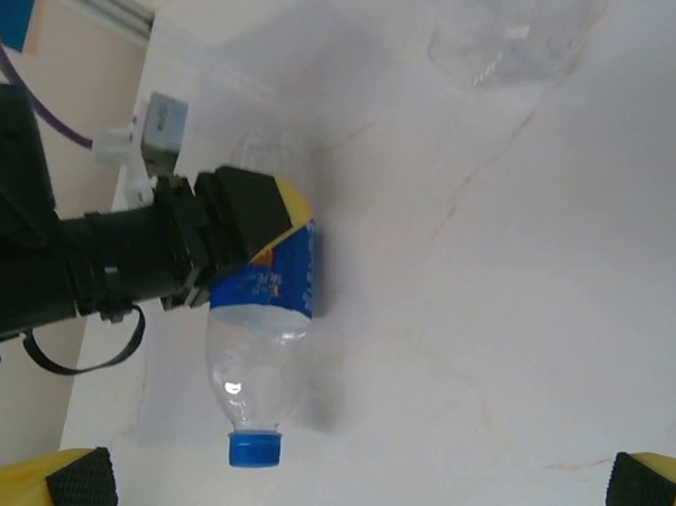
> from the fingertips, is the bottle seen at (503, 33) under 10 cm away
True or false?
False
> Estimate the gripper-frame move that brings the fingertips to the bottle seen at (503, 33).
Right: 8.3 cm, up: 7.5 cm, forward: 27.2 cm
